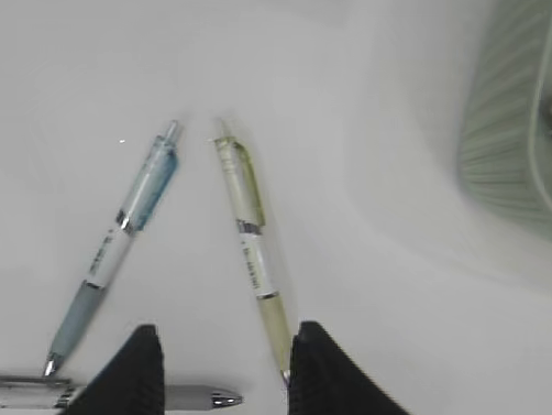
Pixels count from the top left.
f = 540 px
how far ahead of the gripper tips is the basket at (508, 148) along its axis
98 mm
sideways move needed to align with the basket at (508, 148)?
Right: 110 mm
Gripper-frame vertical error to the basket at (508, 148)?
Up: 15 mm
